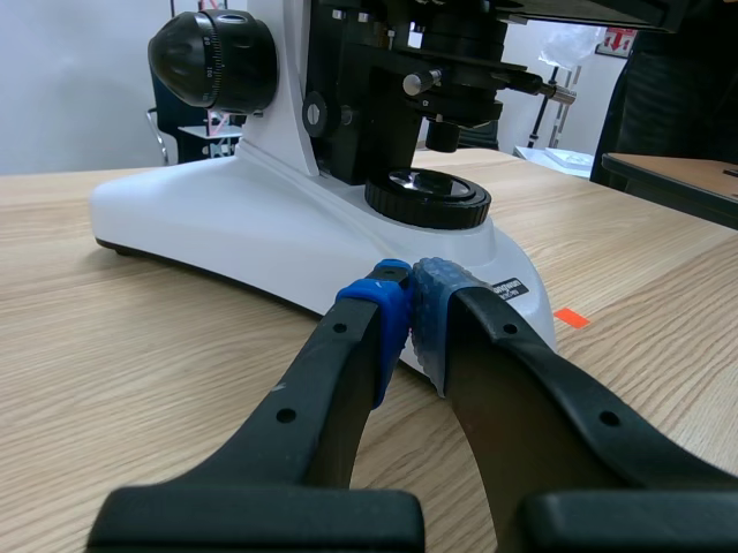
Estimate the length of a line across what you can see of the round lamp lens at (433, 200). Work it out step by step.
Physical size: about 6.0 cm
Endpoints: (366, 187), (487, 211)
Size in pixels = sqrt((487 - 366)^2 + (211 - 187)^2) = 123 px
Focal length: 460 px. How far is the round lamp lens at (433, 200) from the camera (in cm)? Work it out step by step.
Depth = focal length * physical size / size in pixels = 460 * 6.0 / 123 = 22.4 cm
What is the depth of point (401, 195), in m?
0.212
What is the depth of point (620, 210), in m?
0.570
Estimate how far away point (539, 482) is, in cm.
7.6
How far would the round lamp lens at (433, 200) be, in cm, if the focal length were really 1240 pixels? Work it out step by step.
Depth = focal length * physical size / size in pixels = 1240 * 6.0 / 123 = 60.5 cm
